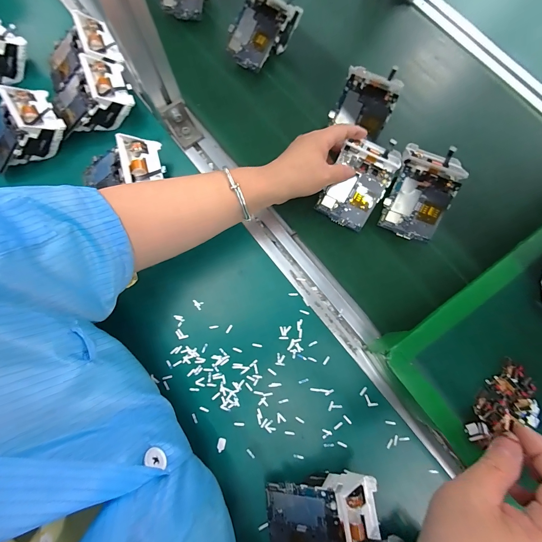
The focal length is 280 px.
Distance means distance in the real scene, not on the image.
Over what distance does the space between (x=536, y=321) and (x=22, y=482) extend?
1.368 ft

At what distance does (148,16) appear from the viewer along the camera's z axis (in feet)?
1.138

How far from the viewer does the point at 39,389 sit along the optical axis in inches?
7.34

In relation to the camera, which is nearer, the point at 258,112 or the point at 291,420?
the point at 291,420

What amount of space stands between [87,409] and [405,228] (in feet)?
1.256

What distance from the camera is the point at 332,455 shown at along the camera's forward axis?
1.072 feet

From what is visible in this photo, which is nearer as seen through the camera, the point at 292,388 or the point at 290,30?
the point at 292,388

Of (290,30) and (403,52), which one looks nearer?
(290,30)

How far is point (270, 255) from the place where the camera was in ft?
1.239

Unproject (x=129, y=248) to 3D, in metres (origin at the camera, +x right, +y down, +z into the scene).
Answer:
(-0.138, -0.022, 0.278)

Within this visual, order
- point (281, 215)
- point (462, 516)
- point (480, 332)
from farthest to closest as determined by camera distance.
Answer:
point (281, 215), point (480, 332), point (462, 516)

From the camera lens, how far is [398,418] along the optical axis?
0.334 meters

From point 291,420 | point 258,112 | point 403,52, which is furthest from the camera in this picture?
point 403,52

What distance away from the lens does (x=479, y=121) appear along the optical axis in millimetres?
527

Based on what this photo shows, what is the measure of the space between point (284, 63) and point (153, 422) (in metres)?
0.510

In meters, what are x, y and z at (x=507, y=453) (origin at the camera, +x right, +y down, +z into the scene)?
(0.169, 0.130, 0.203)

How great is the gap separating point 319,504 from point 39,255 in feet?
1.114

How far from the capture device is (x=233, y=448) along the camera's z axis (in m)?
0.331

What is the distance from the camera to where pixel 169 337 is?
0.357 metres

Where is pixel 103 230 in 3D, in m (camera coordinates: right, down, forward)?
(-0.152, -0.037, 0.257)

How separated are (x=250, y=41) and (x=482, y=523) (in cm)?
57.7

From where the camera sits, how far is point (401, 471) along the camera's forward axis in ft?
1.055

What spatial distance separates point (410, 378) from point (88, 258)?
0.312 m
